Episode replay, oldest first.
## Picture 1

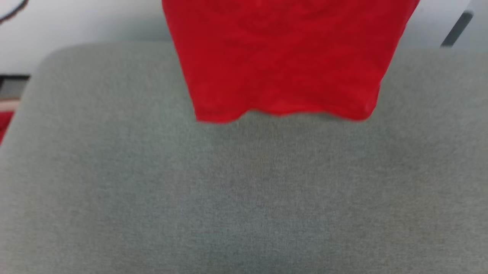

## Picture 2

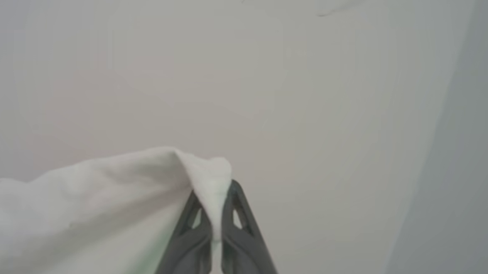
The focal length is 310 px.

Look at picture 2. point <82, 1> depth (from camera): 32 cm
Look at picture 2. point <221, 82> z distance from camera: 34 cm
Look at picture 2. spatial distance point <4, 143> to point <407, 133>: 46 cm
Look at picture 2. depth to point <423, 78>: 36 cm
